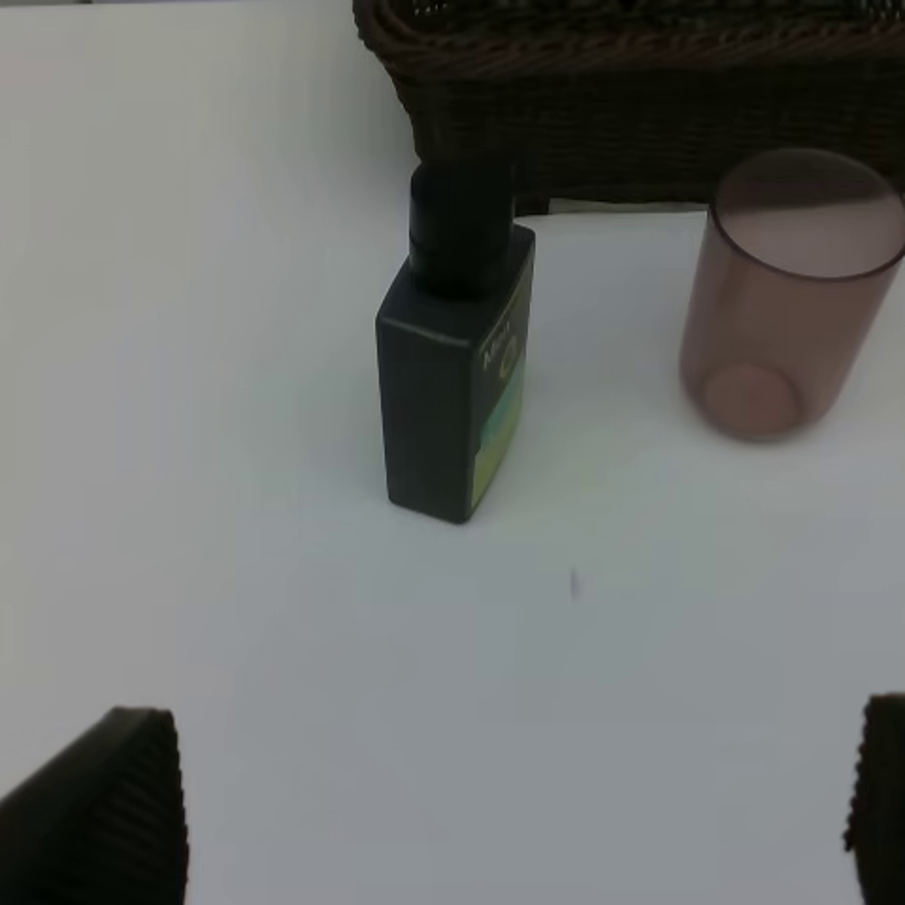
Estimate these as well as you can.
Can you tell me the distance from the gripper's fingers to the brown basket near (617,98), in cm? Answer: about 39.1 cm
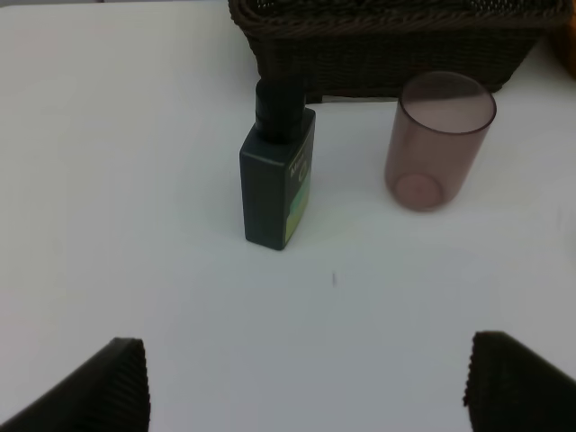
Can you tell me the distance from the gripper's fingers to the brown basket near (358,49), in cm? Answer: about 39.1 cm
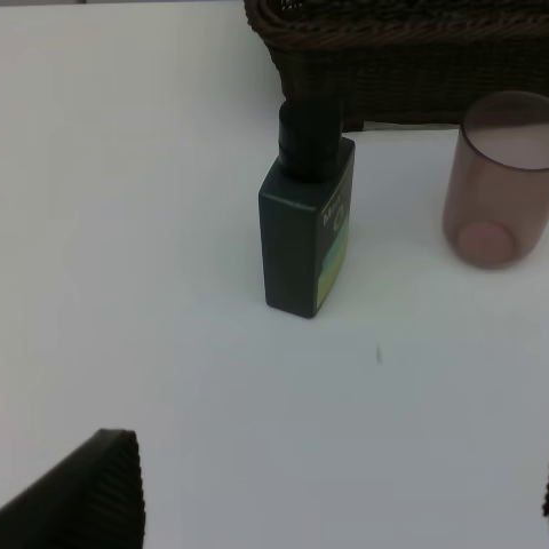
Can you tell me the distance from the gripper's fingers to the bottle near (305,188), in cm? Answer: about 23.5 cm
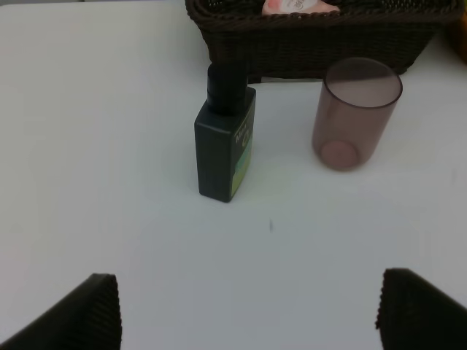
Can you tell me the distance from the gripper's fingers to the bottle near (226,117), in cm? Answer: about 23.7 cm
